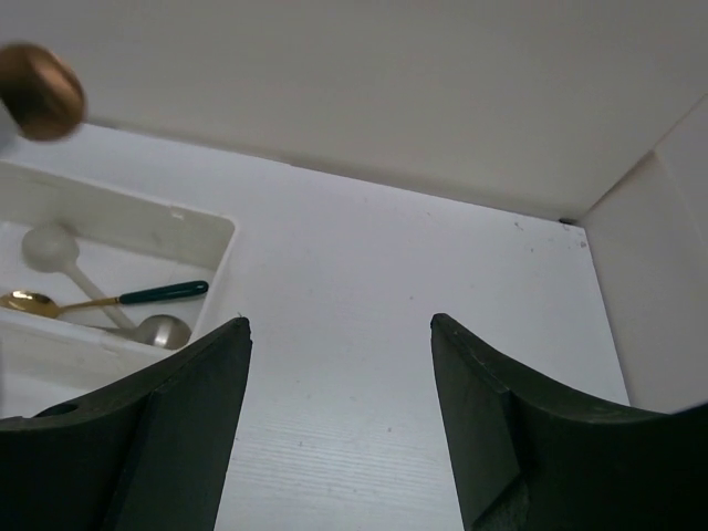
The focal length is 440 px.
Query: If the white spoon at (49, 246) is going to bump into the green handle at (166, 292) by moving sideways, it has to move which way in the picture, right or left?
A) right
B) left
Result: A)
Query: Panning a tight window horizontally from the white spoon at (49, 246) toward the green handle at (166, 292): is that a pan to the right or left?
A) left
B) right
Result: B)
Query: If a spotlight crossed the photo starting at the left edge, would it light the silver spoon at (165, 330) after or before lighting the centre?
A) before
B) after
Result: A)
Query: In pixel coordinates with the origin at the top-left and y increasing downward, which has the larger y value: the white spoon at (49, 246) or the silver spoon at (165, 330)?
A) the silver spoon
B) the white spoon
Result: A)
